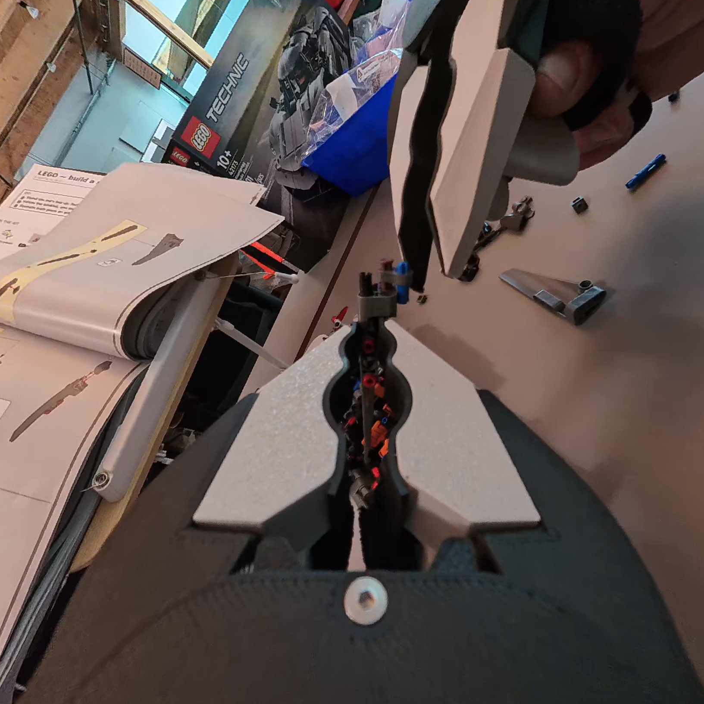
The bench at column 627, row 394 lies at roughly 18.0 cm from the camera.
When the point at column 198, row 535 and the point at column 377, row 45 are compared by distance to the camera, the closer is the point at column 198, row 535.
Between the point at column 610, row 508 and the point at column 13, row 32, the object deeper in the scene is the point at column 13, row 32.
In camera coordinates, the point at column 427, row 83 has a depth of 14.1 cm.
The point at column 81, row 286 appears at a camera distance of 30.2 cm.
